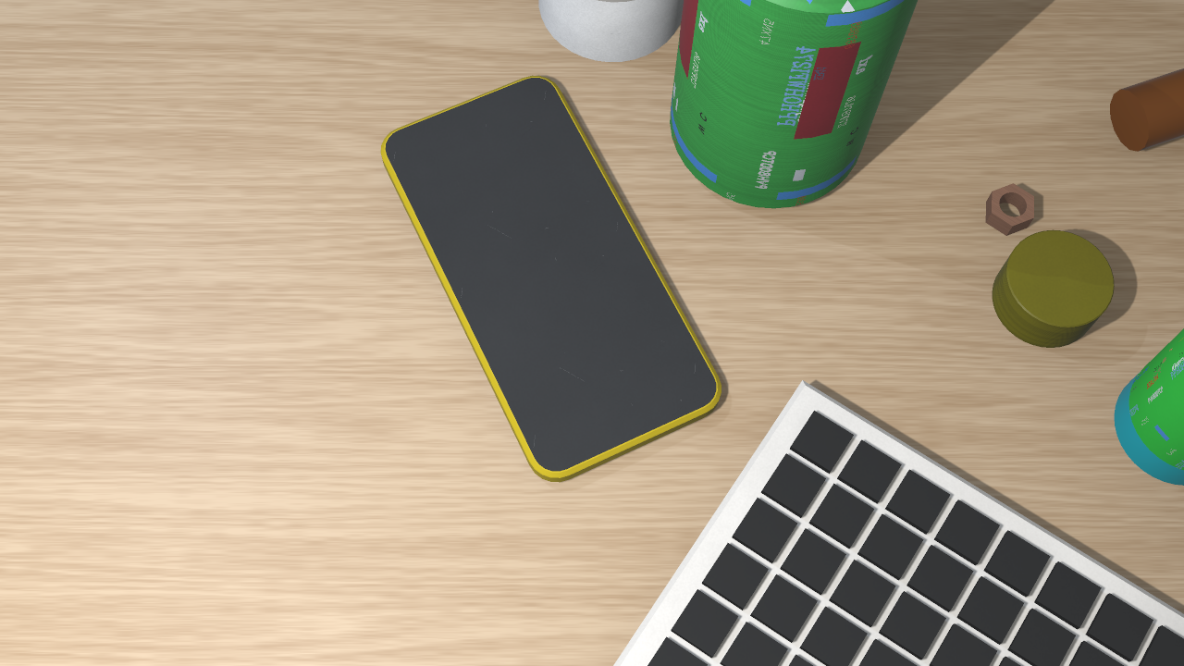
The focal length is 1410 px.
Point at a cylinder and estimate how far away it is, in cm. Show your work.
Location: (1053, 289)
Endpoints: (1020, 339), (1086, 239)
Size in pixels = √((1086 - 1020)² + (339 - 239)²) = 120 px
Real size ≈ 4.3 cm
Distance from the camera = focal length × real size / size in pixels = 1410 × 4.3 / 120 = 50.5 cm
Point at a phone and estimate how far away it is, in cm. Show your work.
Location: (549, 278)
Endpoints: (457, 318), (637, 230)
Size in pixels = √((637 - 457)² + (318 - 230)²) = 200 px
Real size ≈ 7.5 cm
Distance from the camera = focal length × real size / size in pixels = 1410 × 7.5 / 200 = 52.9 cm
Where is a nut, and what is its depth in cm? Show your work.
Location: (1014, 199)
Endpoints: (989, 196), (1030, 222)
Size in pixels = √((1030 - 989)² + (222 - 196)²) = 49 px
Real size ≈ 1.8 cm
Distance from the camera = focal length × real size / size in pixels = 1410 × 1.8 / 49 = 51.8 cm
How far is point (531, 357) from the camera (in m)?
0.508
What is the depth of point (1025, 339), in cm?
52.0
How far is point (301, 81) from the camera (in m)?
0.562
